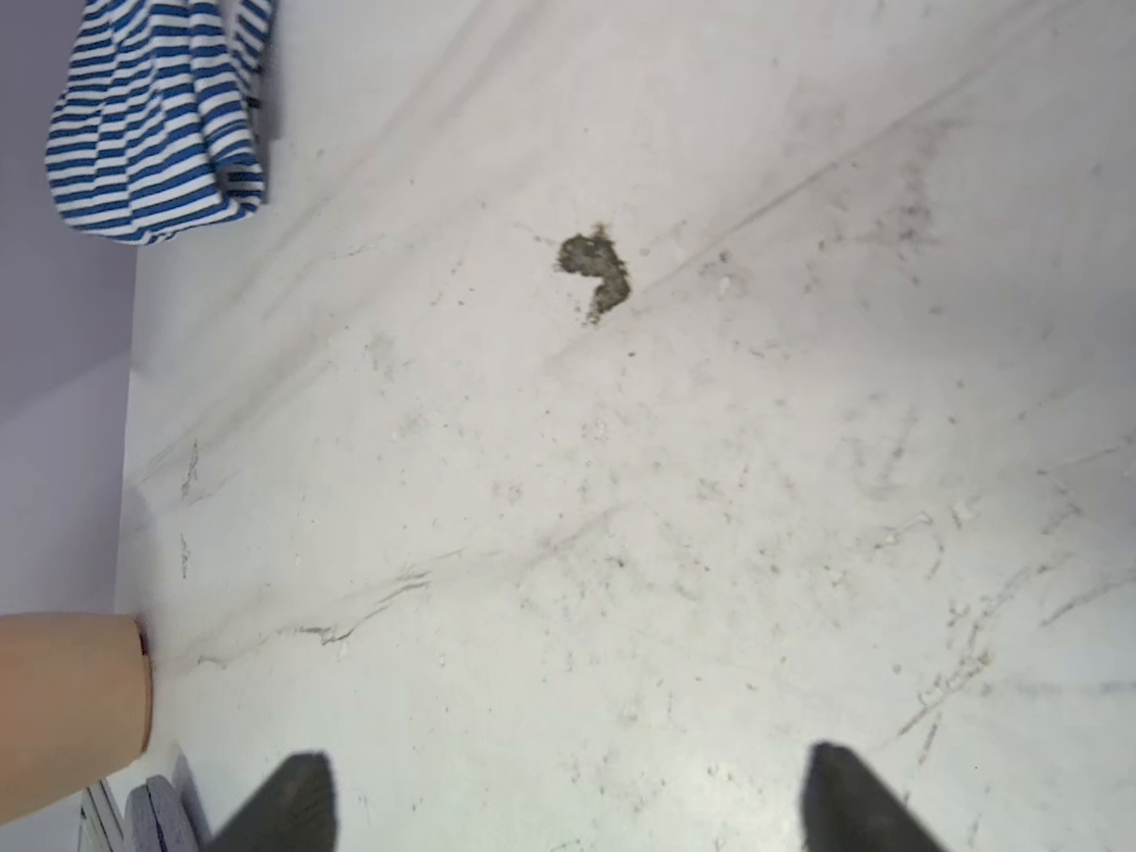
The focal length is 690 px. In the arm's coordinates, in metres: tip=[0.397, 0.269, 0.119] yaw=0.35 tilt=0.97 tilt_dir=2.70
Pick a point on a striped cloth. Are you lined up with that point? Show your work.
Striped cloth: at (154, 149)
Where the gripper would land, going straight down: (826, 678)
Gap right in the picture ≈ -0.330 m
Gap up in the picture ≈ 0.217 m
Picture right, in the arm's axes = (cos(yaw), sin(yaw)) = (cos(0.35), sin(0.35)) = (0.939, 0.343)
Picture up, in the arm's axes = (-sin(yaw), cos(yaw)) = (-0.343, 0.939)
Move = gap right × picture right + gap up × picture up = -0.330 × (0.939, 0.343) + 0.217 × (-0.343, 0.939) = (-0.384, 0.091) m
Goal = tip + move = (0.397, 0.269) + (-0.384, 0.091) = (0.013, 0.360) m
Distance to move = √((-0.384)² + 0.091²) = 0.395 m
Lined up (within 0.02 m)? 0.395 ≥ 0.02, so no
